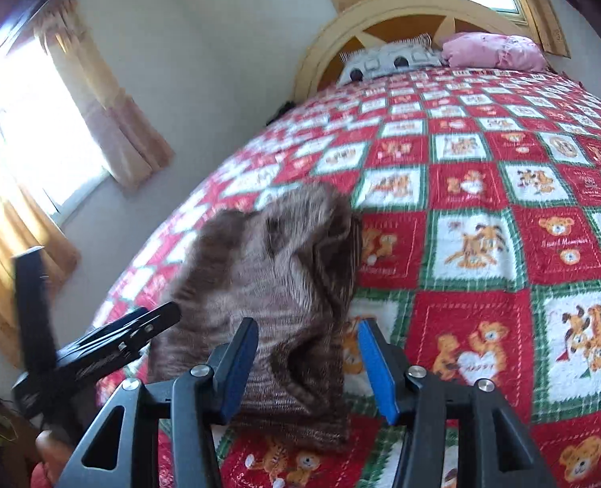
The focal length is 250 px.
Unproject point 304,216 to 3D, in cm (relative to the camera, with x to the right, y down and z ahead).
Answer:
(0.4, -2.5, 22.4)

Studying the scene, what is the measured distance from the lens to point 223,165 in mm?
811

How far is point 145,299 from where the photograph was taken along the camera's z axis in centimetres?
35.0

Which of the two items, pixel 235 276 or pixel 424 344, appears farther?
pixel 235 276

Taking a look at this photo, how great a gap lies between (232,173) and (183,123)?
1.195 m

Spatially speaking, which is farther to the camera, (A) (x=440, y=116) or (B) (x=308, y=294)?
(A) (x=440, y=116)

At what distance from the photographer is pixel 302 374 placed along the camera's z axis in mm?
133

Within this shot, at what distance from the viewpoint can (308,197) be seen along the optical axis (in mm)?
239

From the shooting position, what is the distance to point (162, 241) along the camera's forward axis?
521mm

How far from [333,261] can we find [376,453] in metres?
0.141

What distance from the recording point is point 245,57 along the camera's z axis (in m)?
1.542

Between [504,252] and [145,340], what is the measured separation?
0.941 ft

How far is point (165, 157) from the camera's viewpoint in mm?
1292

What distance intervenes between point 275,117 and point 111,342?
1.845 meters

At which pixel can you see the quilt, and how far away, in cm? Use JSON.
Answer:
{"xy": [484, 225], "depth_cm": 17.4}

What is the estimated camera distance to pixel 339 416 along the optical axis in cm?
12.1

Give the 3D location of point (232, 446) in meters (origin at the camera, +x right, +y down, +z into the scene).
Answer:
(-0.051, 0.145, 0.127)

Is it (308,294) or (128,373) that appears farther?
(128,373)
